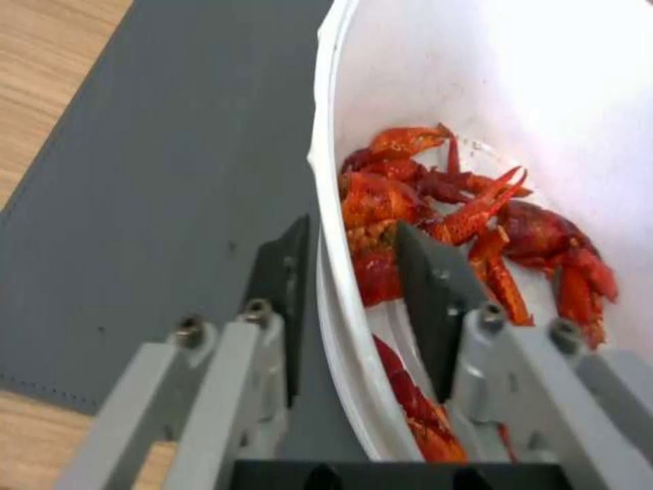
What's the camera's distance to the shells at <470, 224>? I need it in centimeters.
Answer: about 17.1 centimeters
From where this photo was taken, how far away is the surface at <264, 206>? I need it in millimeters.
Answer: about 193 millimeters
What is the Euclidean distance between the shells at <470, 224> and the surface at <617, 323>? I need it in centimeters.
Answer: about 10.1 centimeters
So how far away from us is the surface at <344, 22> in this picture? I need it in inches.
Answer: about 4.6 inches
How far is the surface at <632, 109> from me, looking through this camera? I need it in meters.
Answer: about 0.176 meters
